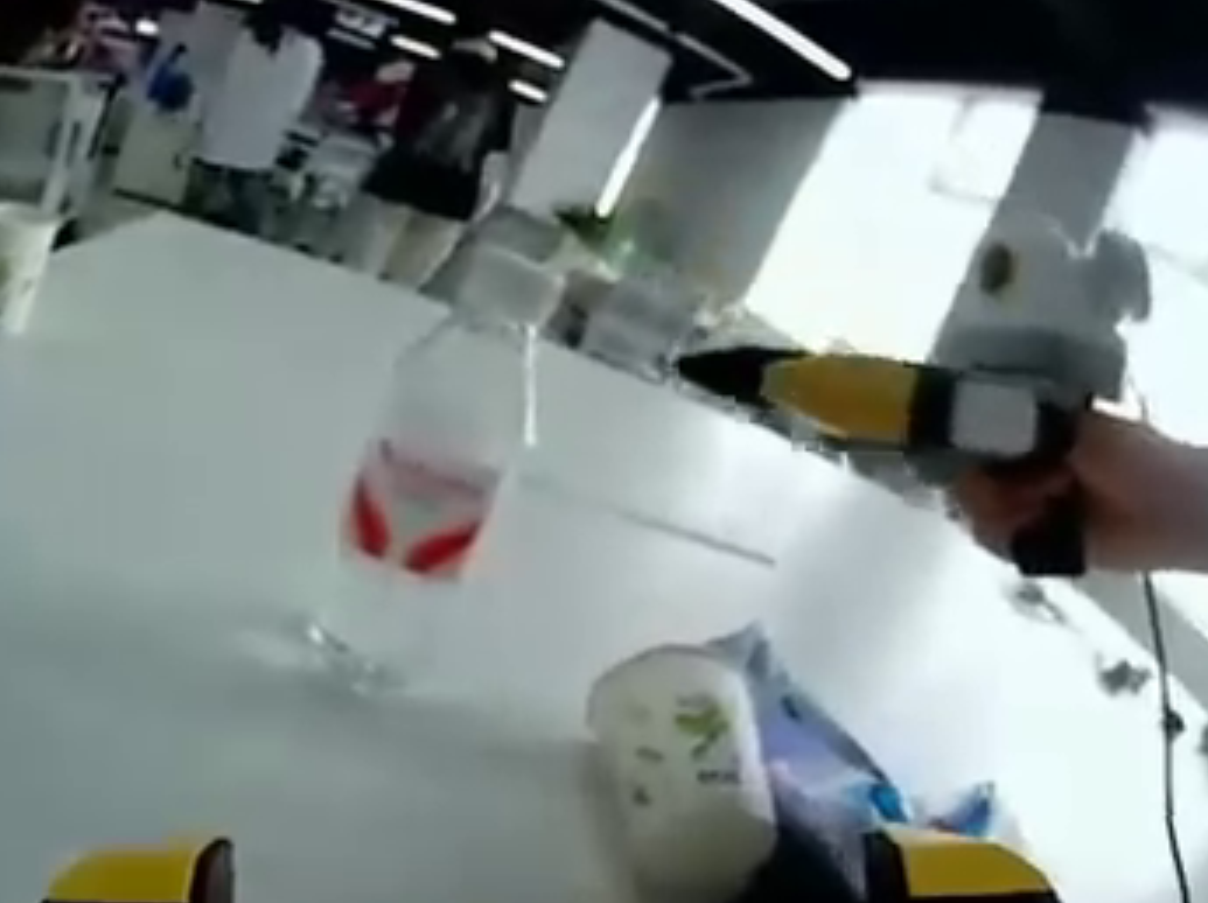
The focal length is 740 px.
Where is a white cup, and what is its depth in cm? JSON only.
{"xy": [8, 243], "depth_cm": 38.3}
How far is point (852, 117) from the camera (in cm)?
373.1
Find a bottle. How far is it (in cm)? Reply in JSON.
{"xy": [442, 453], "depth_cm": 24.7}
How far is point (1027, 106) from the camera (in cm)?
250.9
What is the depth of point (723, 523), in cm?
69.4
